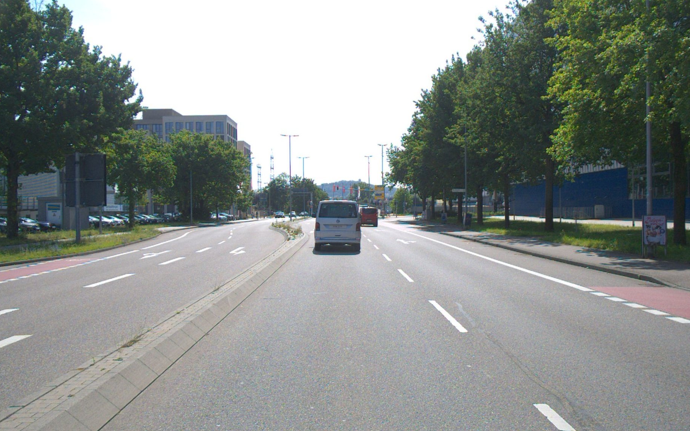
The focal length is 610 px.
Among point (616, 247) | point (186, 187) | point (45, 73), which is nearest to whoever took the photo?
point (616, 247)

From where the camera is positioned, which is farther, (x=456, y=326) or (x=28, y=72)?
(x=28, y=72)

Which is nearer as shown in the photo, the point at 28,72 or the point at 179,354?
the point at 179,354

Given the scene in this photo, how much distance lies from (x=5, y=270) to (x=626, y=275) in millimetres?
15984

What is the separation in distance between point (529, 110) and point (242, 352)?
3257cm

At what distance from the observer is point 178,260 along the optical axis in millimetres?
21377

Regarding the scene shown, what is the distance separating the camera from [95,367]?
541 cm

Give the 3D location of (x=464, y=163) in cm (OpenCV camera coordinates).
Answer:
(963, -397, 4896)

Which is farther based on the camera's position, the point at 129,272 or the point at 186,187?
the point at 186,187

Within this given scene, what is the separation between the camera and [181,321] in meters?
7.66

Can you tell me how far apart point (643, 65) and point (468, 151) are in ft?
98.6

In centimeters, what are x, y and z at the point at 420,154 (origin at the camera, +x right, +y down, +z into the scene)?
(730, -566, 5914)

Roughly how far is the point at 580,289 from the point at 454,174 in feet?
167

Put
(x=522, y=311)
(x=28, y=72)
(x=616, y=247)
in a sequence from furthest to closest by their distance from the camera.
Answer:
(x=28, y=72) → (x=616, y=247) → (x=522, y=311)

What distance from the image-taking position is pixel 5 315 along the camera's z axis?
996 cm

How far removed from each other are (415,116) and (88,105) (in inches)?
1456

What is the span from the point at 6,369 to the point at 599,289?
1070 centimetres

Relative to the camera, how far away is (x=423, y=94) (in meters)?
61.3

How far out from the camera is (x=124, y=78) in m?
37.4

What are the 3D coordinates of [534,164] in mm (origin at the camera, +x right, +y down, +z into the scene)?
(14011, -3592, 44817)

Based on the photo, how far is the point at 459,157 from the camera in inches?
2198

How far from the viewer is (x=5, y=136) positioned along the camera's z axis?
30.6 metres

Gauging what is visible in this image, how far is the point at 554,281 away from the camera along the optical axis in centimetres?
1386
